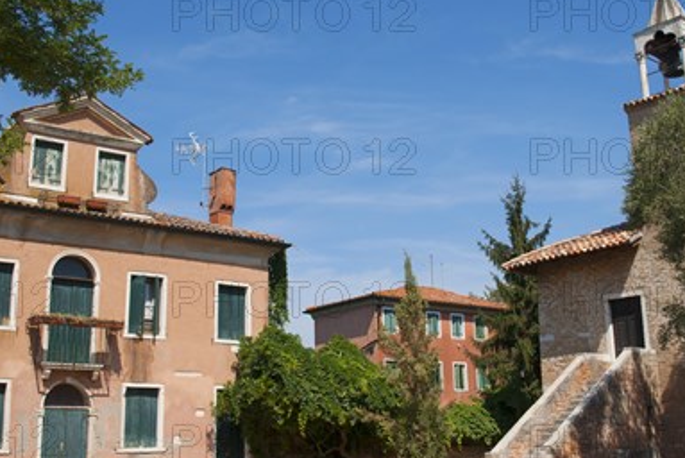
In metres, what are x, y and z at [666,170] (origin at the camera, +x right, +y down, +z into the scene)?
(7.23, -1.30, 18.92)

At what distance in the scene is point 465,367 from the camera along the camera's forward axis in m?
47.5

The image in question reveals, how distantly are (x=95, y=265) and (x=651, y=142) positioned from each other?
45.6 ft

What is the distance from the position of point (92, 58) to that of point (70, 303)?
10.2 meters

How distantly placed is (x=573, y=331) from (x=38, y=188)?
15675 mm

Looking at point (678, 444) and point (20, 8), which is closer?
point (20, 8)

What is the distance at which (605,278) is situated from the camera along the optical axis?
24.8 meters

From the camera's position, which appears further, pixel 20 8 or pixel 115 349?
pixel 115 349

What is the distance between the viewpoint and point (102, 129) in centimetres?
2313

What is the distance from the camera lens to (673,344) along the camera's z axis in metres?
23.0

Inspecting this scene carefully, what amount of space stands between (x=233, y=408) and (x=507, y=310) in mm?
13390

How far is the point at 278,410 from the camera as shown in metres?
21.5

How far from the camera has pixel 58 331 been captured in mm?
20628

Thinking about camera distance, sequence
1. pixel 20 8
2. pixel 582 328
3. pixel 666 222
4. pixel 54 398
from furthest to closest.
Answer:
pixel 582 328 → pixel 54 398 → pixel 666 222 → pixel 20 8

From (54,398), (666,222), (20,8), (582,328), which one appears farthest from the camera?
(582,328)

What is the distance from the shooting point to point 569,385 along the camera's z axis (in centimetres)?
2283

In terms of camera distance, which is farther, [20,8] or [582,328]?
[582,328]

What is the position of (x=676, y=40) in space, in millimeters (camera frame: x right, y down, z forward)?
(10550, -5951, 26619)

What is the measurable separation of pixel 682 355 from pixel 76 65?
692 inches

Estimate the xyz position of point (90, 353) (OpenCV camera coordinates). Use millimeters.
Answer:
(-6186, 3046, 21000)

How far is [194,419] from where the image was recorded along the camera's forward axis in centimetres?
2253

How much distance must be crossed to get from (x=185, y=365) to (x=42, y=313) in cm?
397

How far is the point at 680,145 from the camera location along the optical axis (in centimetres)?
1843
